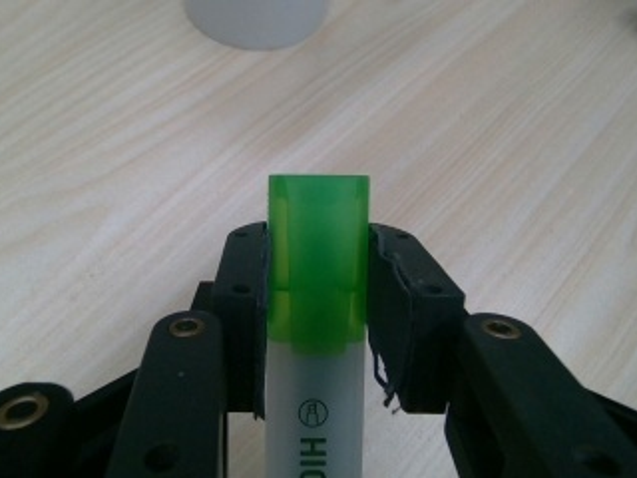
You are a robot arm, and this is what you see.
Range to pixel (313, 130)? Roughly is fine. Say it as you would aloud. eight inches
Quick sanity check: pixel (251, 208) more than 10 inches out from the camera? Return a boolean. false
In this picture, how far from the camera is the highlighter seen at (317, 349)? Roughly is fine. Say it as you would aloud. four inches
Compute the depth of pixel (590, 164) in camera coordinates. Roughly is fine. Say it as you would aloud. nine inches
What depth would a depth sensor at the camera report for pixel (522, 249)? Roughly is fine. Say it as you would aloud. eight inches
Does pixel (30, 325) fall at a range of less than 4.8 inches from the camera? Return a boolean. false
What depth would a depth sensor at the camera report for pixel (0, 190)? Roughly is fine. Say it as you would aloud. seven inches
